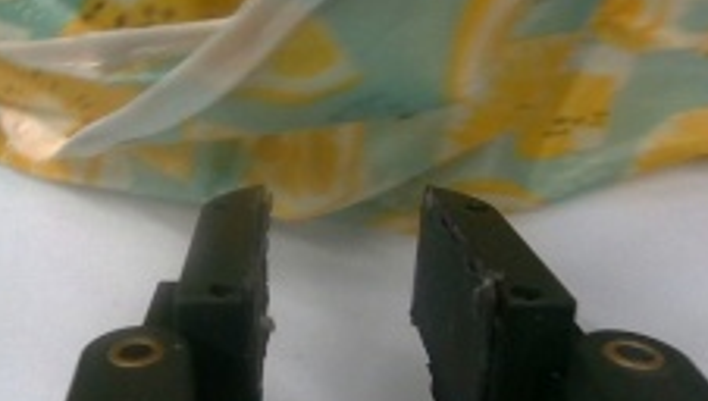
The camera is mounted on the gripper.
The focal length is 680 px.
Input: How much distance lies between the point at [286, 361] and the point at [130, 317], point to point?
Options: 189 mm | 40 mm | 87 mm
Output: 40 mm
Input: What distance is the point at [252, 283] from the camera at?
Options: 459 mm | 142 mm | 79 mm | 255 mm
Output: 79 mm
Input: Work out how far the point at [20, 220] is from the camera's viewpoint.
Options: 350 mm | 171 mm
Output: 171 mm
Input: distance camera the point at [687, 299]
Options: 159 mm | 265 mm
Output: 159 mm
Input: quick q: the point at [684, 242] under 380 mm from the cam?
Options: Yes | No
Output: Yes
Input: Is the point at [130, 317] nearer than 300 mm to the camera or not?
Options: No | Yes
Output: Yes
